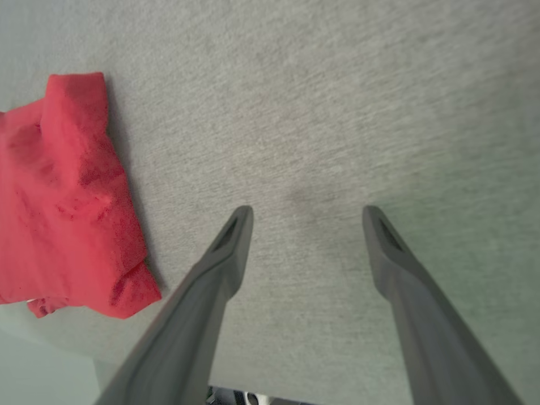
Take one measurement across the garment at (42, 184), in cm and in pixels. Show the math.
Real size ≈ 16.1 cm
Edges: (22, 106), (74, 305)
Size in the image = √((74 − 22)² + (305 − 106)²) = 206 px
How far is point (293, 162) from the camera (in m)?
0.122
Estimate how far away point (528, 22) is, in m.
0.080
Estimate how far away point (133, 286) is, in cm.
17.0
